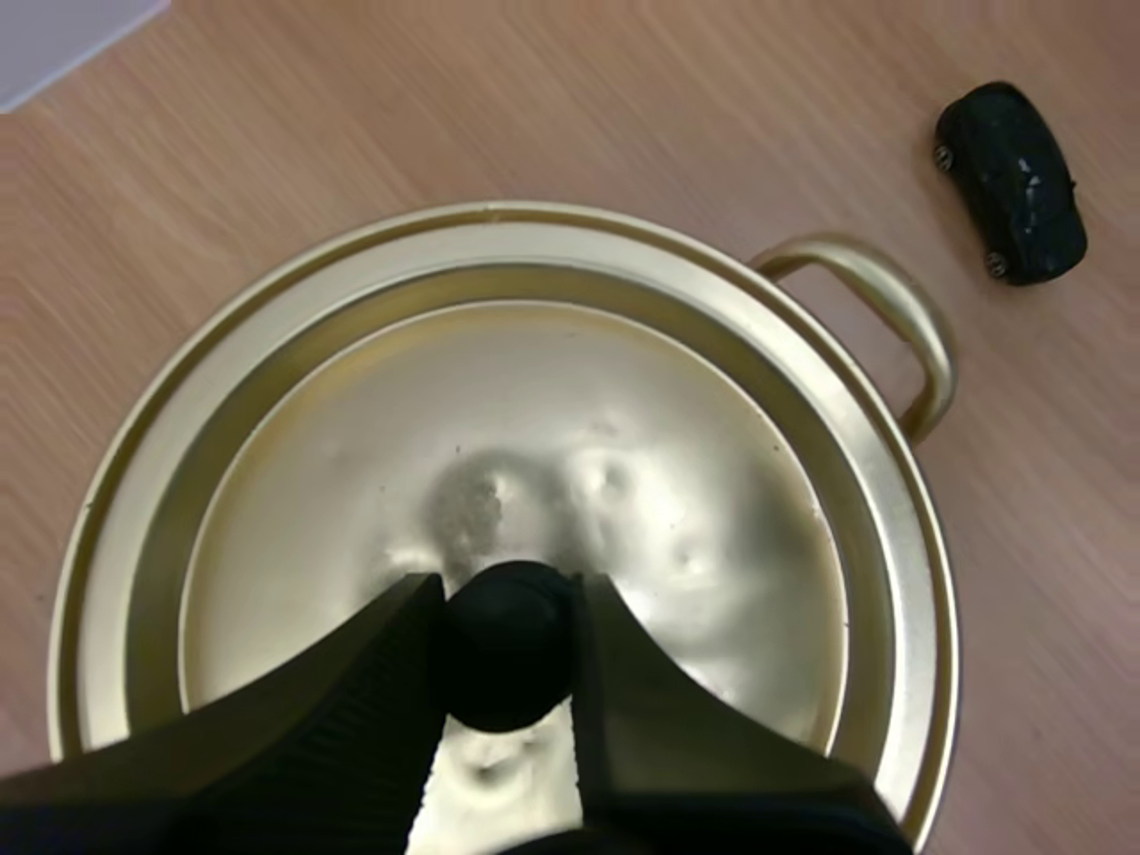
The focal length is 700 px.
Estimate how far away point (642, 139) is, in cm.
24.2
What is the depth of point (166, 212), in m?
0.231
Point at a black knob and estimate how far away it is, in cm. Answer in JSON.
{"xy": [508, 651], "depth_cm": 11.4}
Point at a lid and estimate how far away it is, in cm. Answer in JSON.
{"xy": [537, 430], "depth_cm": 14.9}
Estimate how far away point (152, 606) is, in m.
0.137
